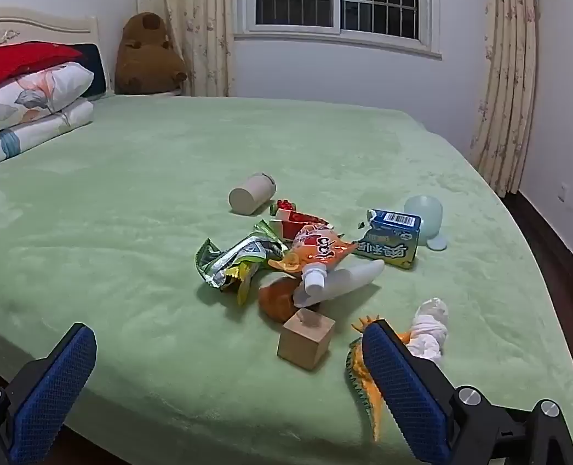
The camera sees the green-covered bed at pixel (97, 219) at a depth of 48 centimeters.
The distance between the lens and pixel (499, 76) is 182 centimeters.
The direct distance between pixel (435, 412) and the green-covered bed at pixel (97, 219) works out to 53 centimeters.
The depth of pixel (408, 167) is 79 centimeters.
